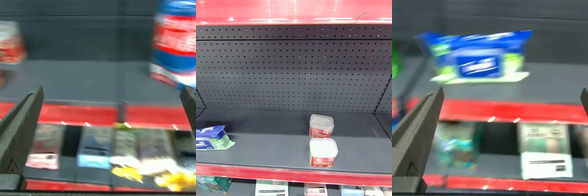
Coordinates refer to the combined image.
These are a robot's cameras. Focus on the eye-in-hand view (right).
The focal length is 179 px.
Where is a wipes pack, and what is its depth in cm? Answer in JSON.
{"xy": [475, 54], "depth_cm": 33.3}
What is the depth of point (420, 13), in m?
0.53
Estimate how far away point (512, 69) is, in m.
0.36
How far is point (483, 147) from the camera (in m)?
0.71
